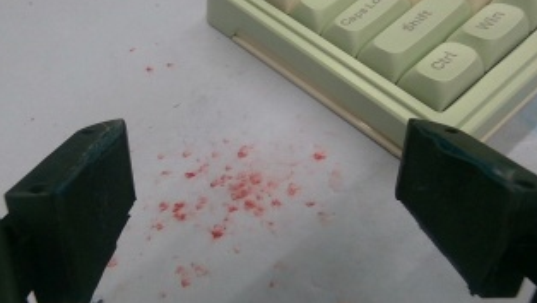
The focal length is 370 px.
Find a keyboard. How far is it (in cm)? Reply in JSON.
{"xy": [433, 41], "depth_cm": 13.0}
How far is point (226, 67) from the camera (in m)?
0.19
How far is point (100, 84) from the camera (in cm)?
20.7
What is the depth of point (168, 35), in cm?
21.5
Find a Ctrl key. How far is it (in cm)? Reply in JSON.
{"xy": [436, 81], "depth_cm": 11.9}
